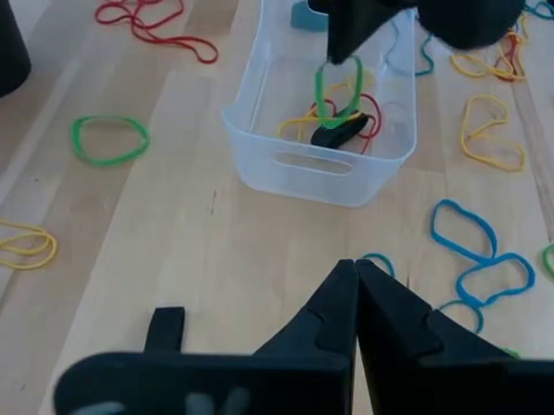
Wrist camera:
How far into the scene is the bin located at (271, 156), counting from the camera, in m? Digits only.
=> 0.270
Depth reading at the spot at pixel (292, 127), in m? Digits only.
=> 0.359
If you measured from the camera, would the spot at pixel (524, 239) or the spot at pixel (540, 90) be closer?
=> spot at pixel (524, 239)
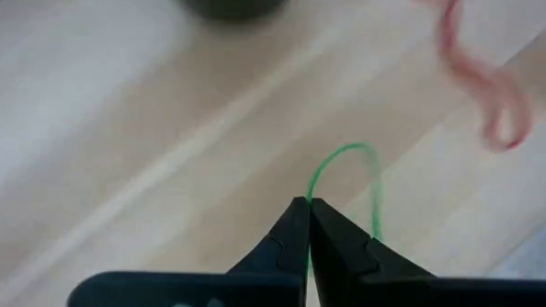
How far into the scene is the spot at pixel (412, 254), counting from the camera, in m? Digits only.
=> 0.177
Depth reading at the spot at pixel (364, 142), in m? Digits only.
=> 0.181
